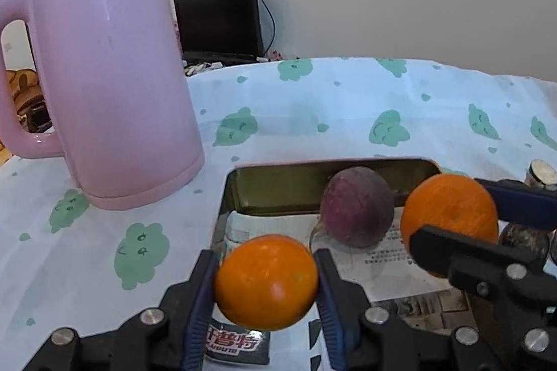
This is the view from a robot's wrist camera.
Q: If the box drawn around the pink kettle is expanded until it covers the purple fruit near x=358, y=200 too, which vertical edge of the box stays where it was, the left or right one?
A: Left
Q: From the viewpoint of someone facing the lens, which side is the pink kettle on when compared to the purple fruit near x=358, y=200, right or left?
A: Right
Q: Pushing a blind up over this picture from the bottom, which disappears first: the purple fruit near x=358, y=200 or the pink kettle?
A: The purple fruit
